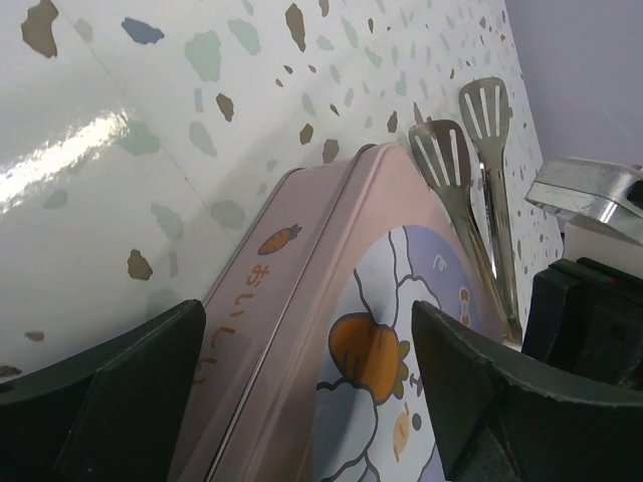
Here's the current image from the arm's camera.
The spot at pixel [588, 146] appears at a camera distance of 58 cm.
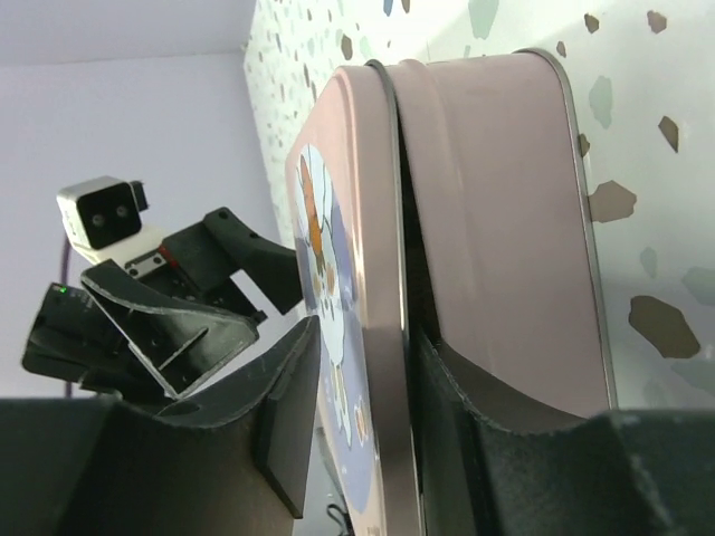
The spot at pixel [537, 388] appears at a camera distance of 13 cm.
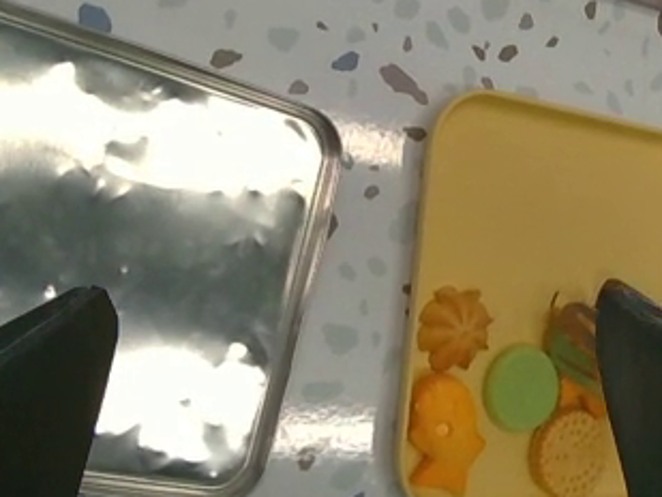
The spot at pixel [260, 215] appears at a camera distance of 39 cm.
